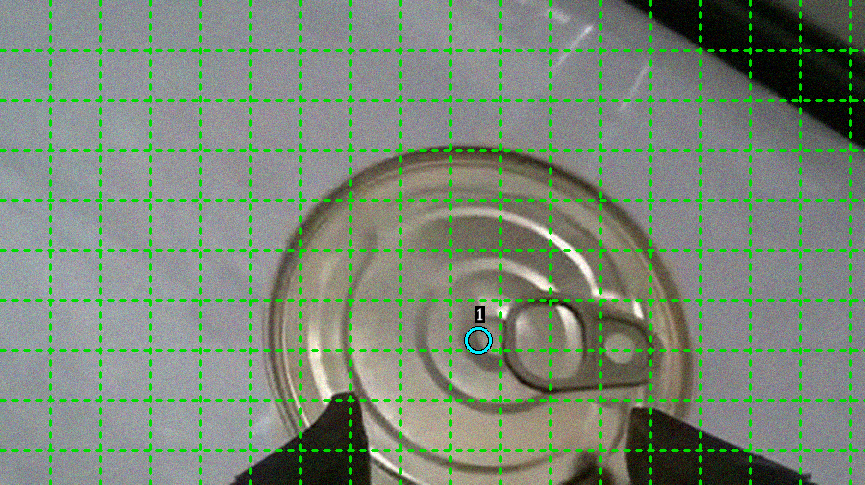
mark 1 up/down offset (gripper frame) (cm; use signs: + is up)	0.7
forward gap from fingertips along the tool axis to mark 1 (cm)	2.4
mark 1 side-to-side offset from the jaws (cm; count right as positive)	-0.4
